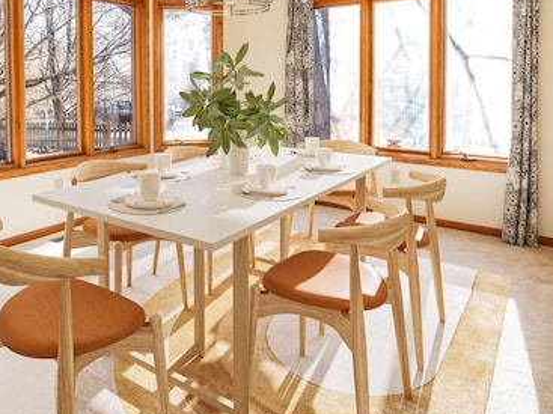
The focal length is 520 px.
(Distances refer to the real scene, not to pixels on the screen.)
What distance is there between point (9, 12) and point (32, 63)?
44 cm

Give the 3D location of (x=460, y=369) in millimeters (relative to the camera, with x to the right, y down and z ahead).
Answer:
(831, 739, 2526)

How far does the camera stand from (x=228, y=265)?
3817mm

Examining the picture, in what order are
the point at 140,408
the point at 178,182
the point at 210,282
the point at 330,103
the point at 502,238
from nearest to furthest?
1. the point at 140,408
2. the point at 178,182
3. the point at 210,282
4. the point at 502,238
5. the point at 330,103

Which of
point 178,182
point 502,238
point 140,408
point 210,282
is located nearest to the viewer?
point 140,408

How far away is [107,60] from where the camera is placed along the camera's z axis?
4.90m

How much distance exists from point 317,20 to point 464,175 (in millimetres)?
2147

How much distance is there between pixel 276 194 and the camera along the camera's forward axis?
2181 mm

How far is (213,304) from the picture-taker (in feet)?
10.2

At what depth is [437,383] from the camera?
2.40 metres

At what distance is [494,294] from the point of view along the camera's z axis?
3438 millimetres

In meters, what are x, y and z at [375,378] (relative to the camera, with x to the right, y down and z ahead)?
(0.43, 0.76, 2.43)

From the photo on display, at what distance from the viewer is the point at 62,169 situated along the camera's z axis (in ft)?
14.7

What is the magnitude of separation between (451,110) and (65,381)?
4.30 meters

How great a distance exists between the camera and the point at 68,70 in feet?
14.9

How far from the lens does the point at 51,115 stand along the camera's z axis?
14.7 feet

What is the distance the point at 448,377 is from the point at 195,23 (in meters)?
4.29

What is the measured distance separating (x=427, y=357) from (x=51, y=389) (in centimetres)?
172

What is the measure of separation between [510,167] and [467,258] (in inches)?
36.0

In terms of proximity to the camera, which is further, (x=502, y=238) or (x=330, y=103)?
(x=330, y=103)

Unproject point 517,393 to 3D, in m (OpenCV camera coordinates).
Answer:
(1.01, 0.78, 2.36)

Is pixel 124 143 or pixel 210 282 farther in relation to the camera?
pixel 124 143

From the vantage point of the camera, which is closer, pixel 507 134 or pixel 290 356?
pixel 290 356
